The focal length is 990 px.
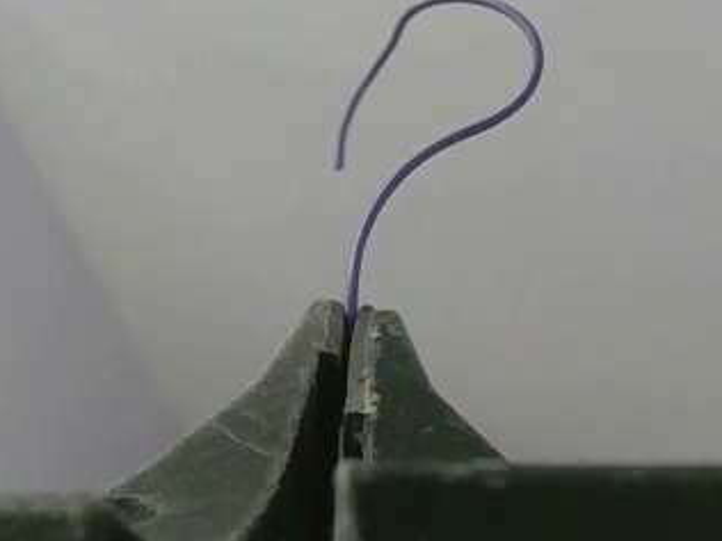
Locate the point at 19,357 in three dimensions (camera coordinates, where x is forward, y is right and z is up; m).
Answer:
(0.920, -0.311, -0.078)

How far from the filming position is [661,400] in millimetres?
730

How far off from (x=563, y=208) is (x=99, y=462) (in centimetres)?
55.0

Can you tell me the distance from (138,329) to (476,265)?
0.410 m

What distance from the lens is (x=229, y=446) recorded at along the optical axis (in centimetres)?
9.4

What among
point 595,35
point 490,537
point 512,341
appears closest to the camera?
point 490,537

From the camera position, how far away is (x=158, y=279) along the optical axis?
3.113ft

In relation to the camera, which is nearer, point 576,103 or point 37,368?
point 576,103

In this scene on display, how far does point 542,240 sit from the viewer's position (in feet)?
2.314

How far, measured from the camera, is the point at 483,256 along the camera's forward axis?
74.1cm

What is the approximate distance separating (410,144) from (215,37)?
0.570 ft

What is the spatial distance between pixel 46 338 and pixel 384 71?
450mm

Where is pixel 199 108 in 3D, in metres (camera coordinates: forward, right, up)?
(0.800, -0.130, 0.132)

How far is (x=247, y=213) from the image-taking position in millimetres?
841

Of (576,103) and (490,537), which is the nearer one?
(490,537)

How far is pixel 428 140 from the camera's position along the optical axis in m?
0.707

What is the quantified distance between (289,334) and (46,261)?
0.247 meters

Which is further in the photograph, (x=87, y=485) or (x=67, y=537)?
(x=87, y=485)

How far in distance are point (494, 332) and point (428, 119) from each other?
0.182m

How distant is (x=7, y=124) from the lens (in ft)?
3.029

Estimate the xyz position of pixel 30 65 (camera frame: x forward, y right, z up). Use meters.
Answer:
(0.873, -0.291, 0.182)

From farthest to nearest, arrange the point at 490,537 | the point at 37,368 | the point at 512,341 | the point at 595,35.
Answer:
the point at 37,368, the point at 512,341, the point at 595,35, the point at 490,537

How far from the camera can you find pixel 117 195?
90.9cm
